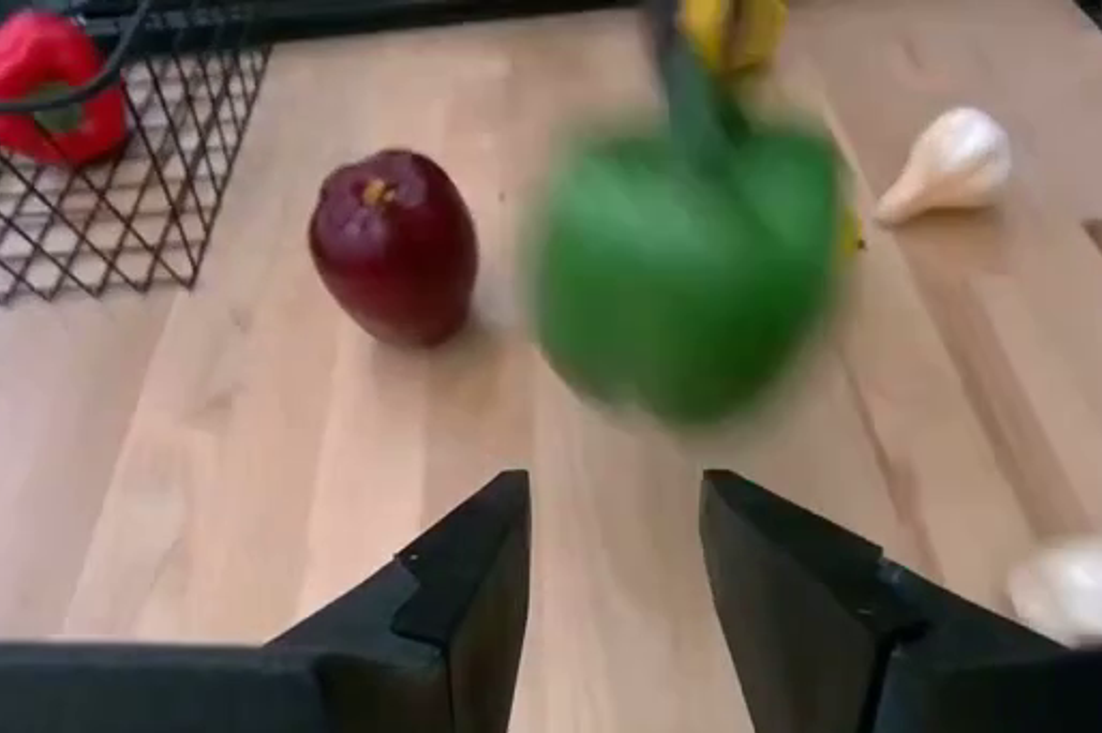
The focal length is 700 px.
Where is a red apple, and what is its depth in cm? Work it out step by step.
Pixel: (393, 238)
Edge pixels: (361, 161), (434, 344)
Size in the image = √((434 − 361)² + (344 − 161)²) = 197 px
Real size ≈ 8.4 cm
Depth = focal length × real size ÷ size in the image = 700 × 8.4 ÷ 197 = 29.8 cm
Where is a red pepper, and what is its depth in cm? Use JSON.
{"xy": [31, 56], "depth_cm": 38.4}
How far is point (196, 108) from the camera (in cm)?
45.9
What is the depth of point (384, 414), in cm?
31.3
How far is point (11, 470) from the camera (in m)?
0.310
